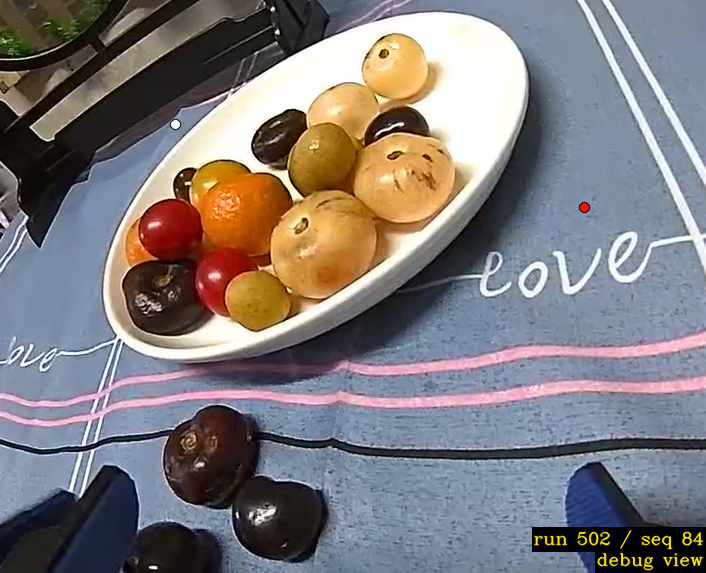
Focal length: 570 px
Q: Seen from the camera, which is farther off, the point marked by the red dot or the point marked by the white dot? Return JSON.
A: {"estimate": "point marked by the white dot"}
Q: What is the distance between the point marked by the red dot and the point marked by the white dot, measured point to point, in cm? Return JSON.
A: {"estimate_cm": 40.9}
